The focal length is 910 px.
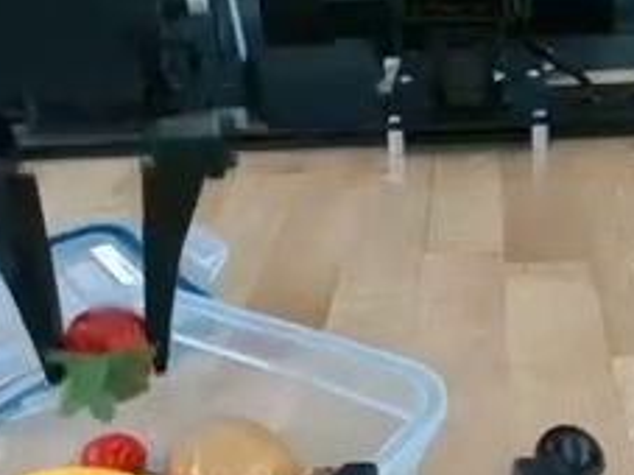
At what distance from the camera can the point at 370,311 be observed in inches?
18.69

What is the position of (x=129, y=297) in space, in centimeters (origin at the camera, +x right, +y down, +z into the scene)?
(-10.3, 3.4, 50.8)

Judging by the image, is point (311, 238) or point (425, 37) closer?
point (311, 238)

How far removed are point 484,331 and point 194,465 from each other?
0.598 feet

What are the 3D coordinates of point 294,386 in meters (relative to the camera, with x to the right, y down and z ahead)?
(-0.010, 0.068, 0.407)

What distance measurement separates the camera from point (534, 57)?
75.2cm

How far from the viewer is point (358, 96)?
28.8 centimetres

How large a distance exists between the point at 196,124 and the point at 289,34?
761mm

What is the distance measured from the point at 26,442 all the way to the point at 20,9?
22.4cm

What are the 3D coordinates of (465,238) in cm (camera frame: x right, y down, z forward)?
(9.0, 0.2, 54.6)

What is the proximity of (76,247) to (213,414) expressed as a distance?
21.1 cm

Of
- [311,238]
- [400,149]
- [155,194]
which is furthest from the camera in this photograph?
[400,149]

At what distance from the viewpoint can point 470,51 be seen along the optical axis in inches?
26.90

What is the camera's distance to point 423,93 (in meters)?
0.713

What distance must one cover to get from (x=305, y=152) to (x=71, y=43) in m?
0.479

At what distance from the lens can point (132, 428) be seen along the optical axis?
0.393m

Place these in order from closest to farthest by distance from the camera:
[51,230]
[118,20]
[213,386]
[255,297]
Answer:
[118,20], [213,386], [255,297], [51,230]

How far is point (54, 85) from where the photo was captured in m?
0.236

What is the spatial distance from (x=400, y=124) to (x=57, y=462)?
40.0cm

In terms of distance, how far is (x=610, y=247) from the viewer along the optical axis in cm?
51.6

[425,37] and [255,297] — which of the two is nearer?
[255,297]

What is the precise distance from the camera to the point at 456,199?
60.2cm

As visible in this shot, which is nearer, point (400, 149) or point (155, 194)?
point (155, 194)
